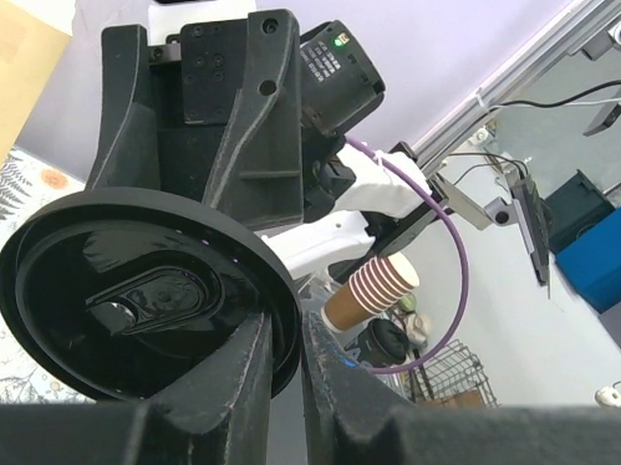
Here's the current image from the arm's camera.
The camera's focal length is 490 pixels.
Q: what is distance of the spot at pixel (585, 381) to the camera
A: About 193.4 centimetres from the camera.
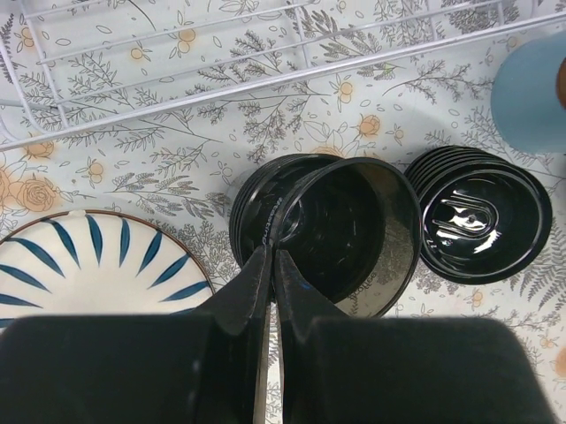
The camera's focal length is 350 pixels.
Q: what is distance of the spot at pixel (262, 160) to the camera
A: About 30.1 centimetres from the camera.
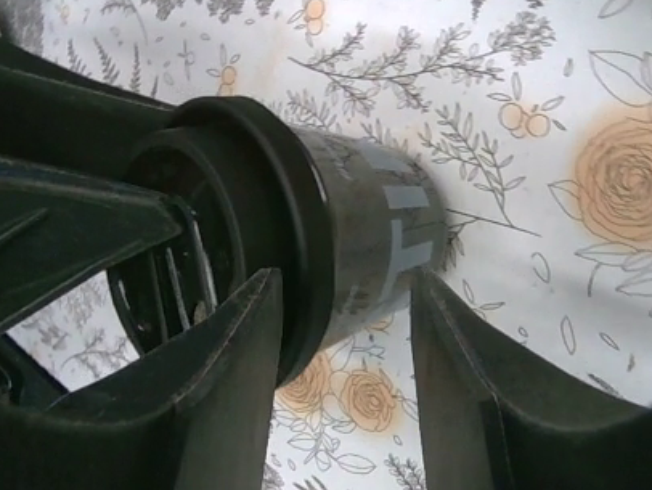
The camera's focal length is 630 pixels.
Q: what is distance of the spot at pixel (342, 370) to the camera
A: About 28.3 centimetres from the camera.
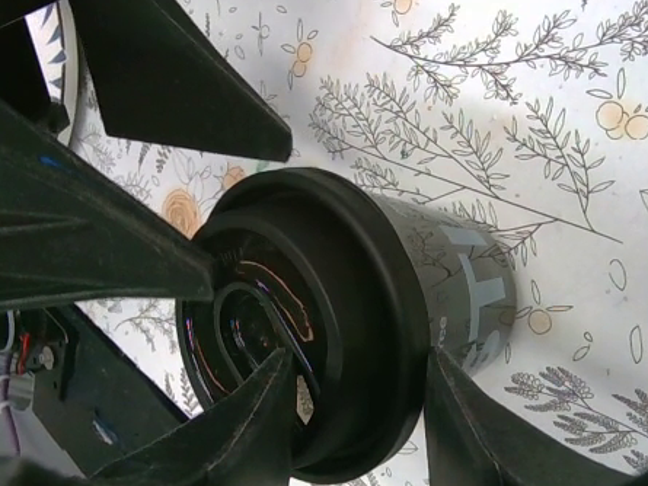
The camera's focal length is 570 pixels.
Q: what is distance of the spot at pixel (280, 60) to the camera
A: About 29.8 centimetres from the camera.
